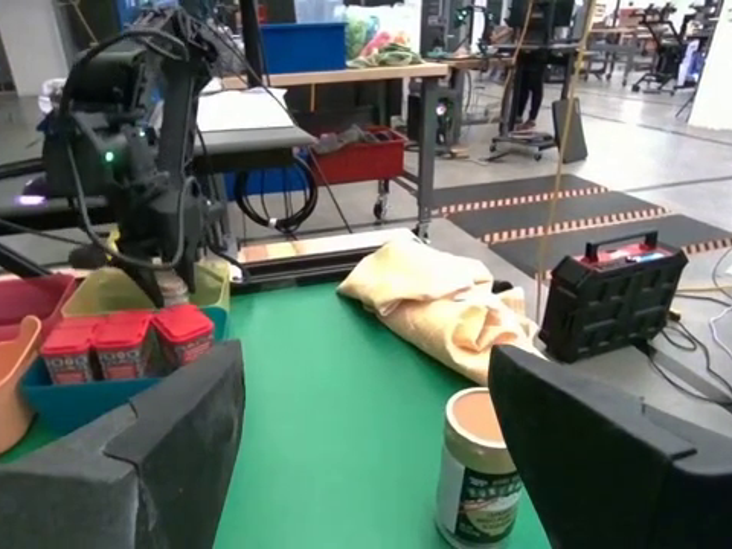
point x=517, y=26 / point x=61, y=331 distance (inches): 184.7
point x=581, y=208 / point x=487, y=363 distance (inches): 132.2
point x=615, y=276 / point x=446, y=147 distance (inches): 130.1
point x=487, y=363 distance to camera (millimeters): 526
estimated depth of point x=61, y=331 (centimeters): 47.0
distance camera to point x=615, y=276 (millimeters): 1845
